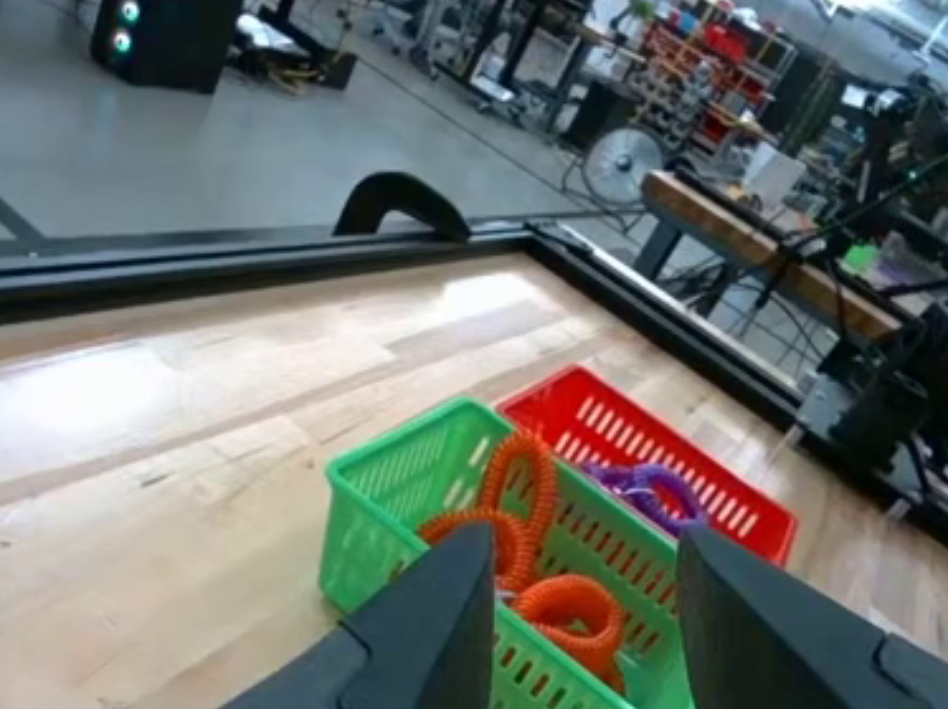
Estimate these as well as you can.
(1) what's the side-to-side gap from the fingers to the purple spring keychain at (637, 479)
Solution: Right by 43 mm.
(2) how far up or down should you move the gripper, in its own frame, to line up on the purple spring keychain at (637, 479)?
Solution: Down by 111 mm.
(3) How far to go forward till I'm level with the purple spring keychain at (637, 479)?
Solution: Around 282 mm.
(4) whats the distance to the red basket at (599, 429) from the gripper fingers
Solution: Around 355 mm.
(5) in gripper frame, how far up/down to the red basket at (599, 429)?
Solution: Down by 104 mm.
